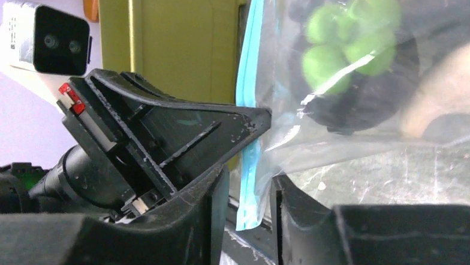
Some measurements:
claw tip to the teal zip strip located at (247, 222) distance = 0.044 meters.
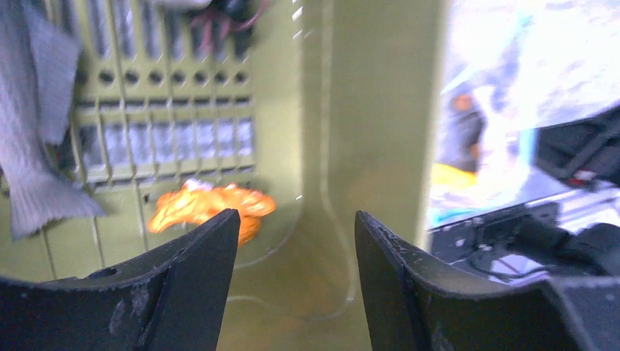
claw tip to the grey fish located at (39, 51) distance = 0.182 meters.
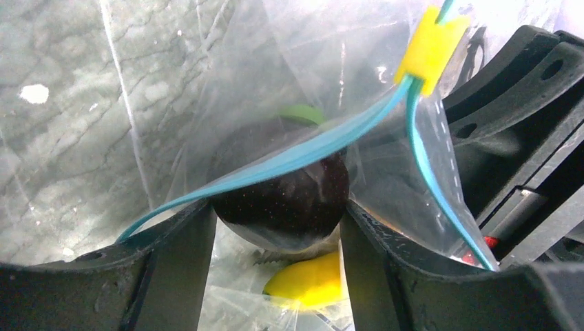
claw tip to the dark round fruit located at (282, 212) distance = 0.030 meters.
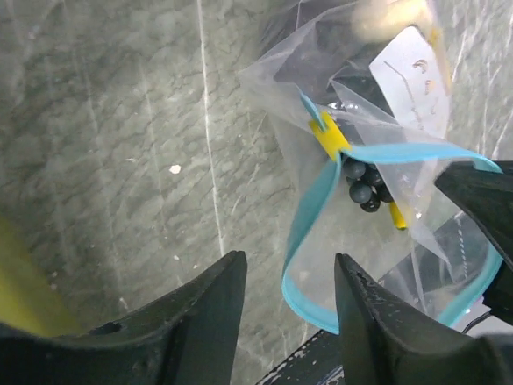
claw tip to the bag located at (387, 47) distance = 0.135 meters.
